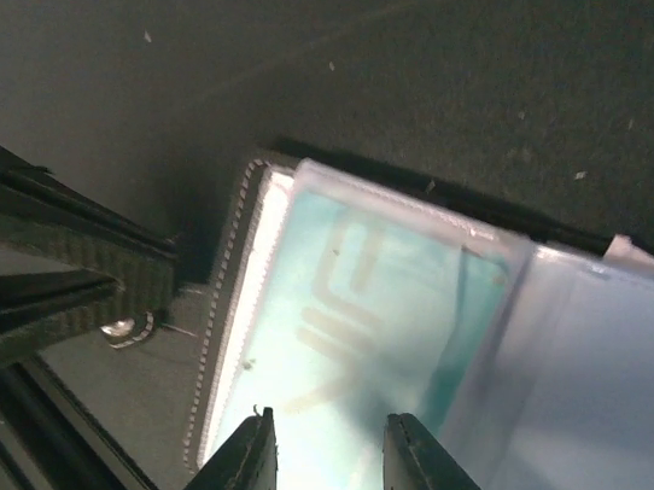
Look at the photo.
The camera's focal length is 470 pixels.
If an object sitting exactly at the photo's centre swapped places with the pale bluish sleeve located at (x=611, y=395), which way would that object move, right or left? right
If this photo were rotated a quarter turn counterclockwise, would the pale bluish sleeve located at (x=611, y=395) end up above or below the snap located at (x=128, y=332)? above
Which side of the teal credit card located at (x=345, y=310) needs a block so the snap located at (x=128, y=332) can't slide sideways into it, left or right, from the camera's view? left
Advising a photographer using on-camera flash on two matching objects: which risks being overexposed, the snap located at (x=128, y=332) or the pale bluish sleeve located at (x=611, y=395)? the pale bluish sleeve
